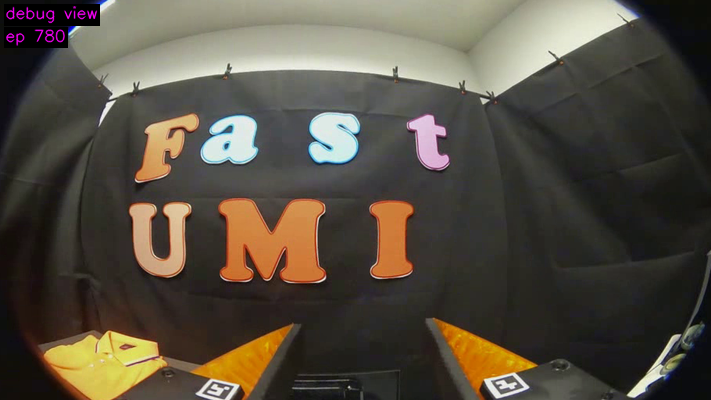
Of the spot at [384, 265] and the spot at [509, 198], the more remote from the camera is the spot at [509, 198].
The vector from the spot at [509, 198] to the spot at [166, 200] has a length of 144.0 centimeters.
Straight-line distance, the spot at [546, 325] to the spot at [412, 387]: 61.8 centimeters.
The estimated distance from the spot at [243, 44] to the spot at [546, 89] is 212.0 centimeters.
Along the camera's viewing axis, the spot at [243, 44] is 156.7 centimeters out.
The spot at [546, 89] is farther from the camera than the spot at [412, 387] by 12.0 centimeters.
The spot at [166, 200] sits 80.6 centimeters from the camera.
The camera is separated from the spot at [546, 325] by 67.2 centimeters.
